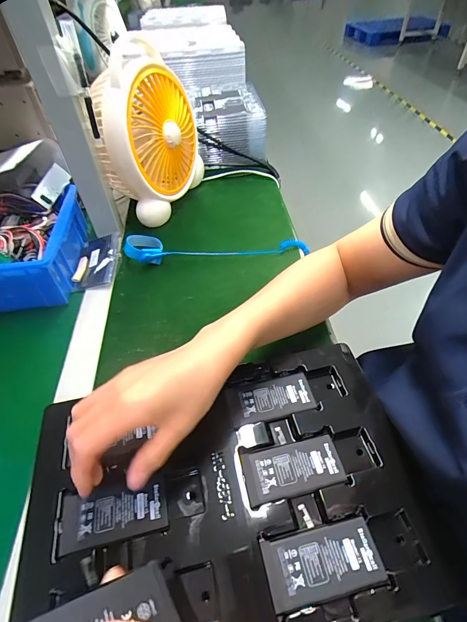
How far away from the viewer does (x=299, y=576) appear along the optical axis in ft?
0.828

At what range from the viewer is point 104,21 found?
3.298 feet

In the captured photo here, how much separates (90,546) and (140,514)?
0.043m

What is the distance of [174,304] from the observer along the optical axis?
1.592ft

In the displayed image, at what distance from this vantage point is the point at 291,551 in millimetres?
263

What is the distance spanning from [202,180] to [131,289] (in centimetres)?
32.9

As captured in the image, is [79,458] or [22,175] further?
[22,175]

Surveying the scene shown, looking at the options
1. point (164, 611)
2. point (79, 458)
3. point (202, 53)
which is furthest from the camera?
point (202, 53)

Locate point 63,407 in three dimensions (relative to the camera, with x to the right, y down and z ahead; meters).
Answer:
(-0.175, 0.100, 0.348)

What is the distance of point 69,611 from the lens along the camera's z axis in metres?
0.187

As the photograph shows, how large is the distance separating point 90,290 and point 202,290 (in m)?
0.169

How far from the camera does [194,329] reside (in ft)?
1.511

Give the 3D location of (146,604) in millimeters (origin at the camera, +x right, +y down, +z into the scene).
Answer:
(-53, 178, 205)

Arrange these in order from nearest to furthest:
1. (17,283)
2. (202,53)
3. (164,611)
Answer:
(164,611), (17,283), (202,53)

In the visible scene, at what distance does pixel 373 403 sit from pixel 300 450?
0.300ft

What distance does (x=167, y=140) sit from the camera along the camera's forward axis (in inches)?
22.00

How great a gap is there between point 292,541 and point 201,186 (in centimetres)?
62.5

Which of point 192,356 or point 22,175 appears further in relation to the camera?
point 22,175

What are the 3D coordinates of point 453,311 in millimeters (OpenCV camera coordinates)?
(158, 1, 242)

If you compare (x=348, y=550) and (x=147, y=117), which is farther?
(x=147, y=117)

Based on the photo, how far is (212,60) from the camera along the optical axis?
86.9 centimetres

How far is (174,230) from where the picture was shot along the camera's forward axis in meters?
0.592

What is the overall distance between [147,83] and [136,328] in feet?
1.223
